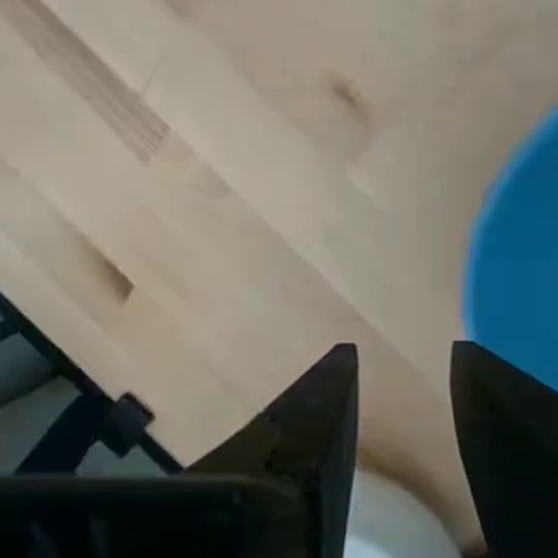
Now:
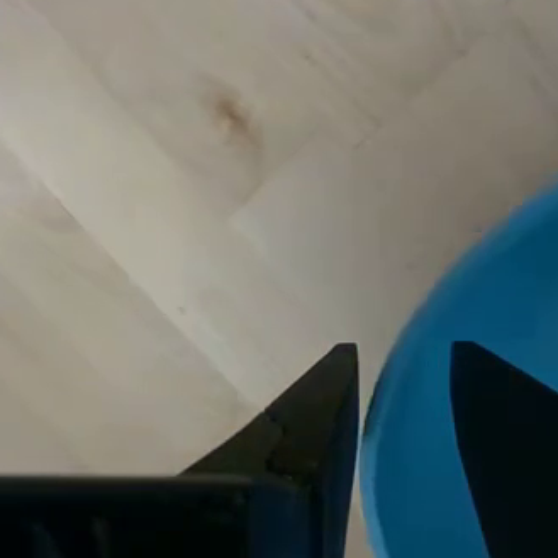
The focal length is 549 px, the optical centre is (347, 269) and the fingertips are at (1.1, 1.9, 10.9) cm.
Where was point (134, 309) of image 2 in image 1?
[274, 250]
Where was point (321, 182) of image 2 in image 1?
[413, 136]
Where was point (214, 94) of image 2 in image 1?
[332, 81]
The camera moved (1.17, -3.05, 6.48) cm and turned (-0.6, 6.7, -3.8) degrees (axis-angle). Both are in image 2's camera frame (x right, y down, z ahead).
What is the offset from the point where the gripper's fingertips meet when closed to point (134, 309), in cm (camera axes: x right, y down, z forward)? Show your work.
In image 1: (274, 250)
Lens distortion: small
With the camera's turn undone = (274, 250) rotated by (0.6, -6.7, 3.8) degrees = (209, 237)
Parallax in x = 209 − 134 = 75 px
Pixels from centre = 209 − 347 = -138 px
Depth = (focal length × move right − pixels from centre × move ahead) / parallax = (549 × 1.17 − (-138) × 6.48) / 75 = (642.33 − (-894.24)) / 75 = 1536.57 / 75 = 20.5 cm
Right of the camera = (x − centre x) × depth / focal length = (134 − 347) × 20.5 / 549 = -8.0 cm
Down from the camera = (y − centre y) × depth / focal length = (309 − 269) × 20.5 / 549 = 1.5 cm
From the fingertips = (right, down, depth) − fingertips = (-8.0, 1.5, 20.5) − (1.1, 1.9, 10.9) = (-9.1, -0.4, 9.6) cm
If I closed now, would that point be between the fingertips? no
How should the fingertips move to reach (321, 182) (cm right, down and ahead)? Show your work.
In image 1: (413, 136)
Lens distortion: small
With the camera's turn undone = (413, 136) rotated by (0.6, -6.7, 3.8) degrees = (357, 134)
Parallax in y = 134 − 182 = -48 px
Pixels from centre = 134 − 269 = -135 px
Depth = (focal length × move down − pixels from centre × move ahead) / parallax = (549 × (-3.05) − (-135) × 6.48) / (-48) = (-1674.45 − (-874.8)) / (-48) = -799.65 / (-48) = 16.7 cm
Right of the camera = (x − centre x) × depth / focal length = (321 − 347) × 16.7 / 549 = -0.8 cm
Down from the camera = (y − centre y) × depth / focal length = (182 − 269) × 16.7 / 549 = -2.6 cm
From the fingertips = (right, down, depth) − fingertips = (-0.8, -2.6, 16.7) − (1.1, 1.9, 10.9) = (-1.9, -4.5, 5.8) cm
If I closed now, would that point be between the fingertips? no
